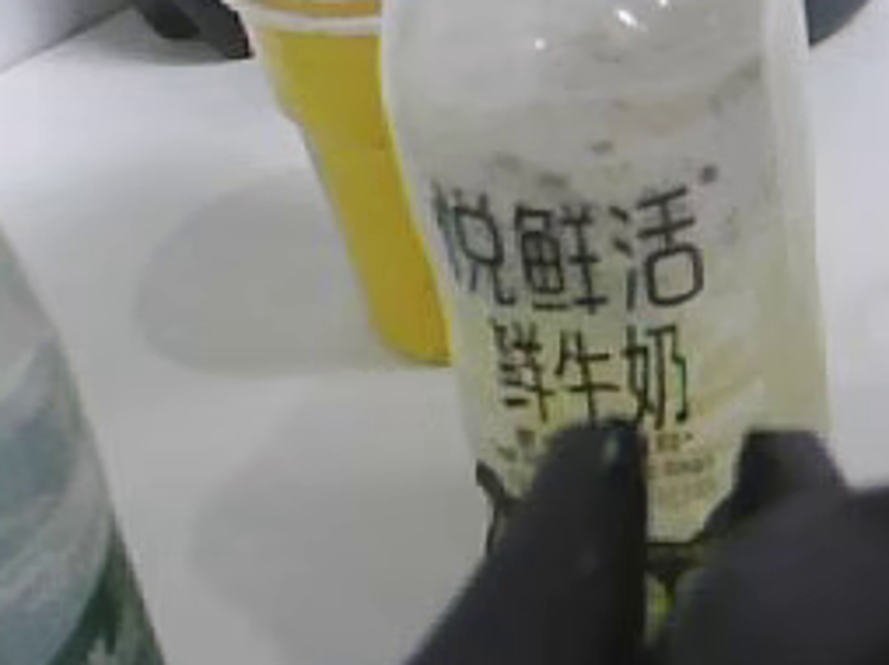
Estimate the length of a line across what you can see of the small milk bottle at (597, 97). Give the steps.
Physical size ~ 5.2 cm
Edges: (391, 110), (803, 86)
Size in the image = sqrt((803 - 391)**2 + (110 - 86)**2) = 413 px
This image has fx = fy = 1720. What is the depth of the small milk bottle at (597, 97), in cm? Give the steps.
Depth = focal length * physical size / size in the image = 1720 * 5.2 / 413 = 21.7 cm
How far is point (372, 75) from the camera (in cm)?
28.5
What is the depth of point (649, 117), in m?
0.200
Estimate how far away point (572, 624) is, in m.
0.089
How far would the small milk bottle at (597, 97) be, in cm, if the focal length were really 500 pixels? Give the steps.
Depth = focal length * physical size / size in the image = 500 * 5.2 / 413 = 6.3 cm
